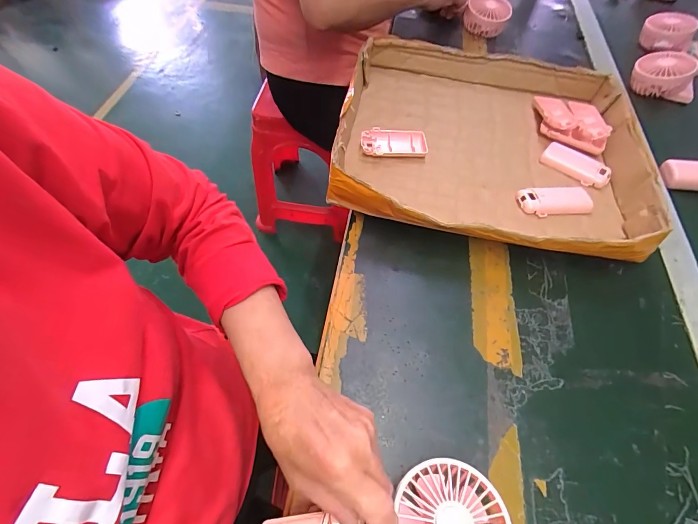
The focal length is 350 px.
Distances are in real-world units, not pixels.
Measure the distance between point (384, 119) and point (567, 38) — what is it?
1.641 feet

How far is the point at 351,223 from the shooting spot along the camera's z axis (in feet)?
1.519

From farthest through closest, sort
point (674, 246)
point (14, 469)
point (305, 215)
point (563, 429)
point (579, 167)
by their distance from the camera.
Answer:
point (305, 215) → point (579, 167) → point (674, 246) → point (563, 429) → point (14, 469)

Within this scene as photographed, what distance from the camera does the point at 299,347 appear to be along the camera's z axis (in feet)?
0.977

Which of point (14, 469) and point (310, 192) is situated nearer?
point (14, 469)

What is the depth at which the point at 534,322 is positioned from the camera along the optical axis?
1.294ft

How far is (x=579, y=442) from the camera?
1.090 feet

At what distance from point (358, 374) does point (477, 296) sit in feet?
0.555

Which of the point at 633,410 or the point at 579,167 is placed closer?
the point at 633,410

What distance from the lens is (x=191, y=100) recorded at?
1517 millimetres

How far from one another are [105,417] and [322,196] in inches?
44.91

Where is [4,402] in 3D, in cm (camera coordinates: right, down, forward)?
(-15.7, 6.4, 16.2)

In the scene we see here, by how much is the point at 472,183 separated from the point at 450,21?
43.1 centimetres

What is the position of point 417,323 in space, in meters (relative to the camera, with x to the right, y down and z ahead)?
(0.076, 0.068, 0.388)

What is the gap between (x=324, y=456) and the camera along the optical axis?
231mm

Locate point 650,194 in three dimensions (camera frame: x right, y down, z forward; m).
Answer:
(0.368, -0.082, 0.428)

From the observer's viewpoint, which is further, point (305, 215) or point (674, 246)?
point (305, 215)

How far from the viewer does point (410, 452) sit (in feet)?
1.061

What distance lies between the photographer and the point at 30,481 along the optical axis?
0.545ft

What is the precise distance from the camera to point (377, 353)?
370 millimetres

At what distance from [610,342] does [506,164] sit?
27.0cm

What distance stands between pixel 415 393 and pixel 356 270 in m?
0.151

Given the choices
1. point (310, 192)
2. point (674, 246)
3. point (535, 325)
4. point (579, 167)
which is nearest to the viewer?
point (535, 325)
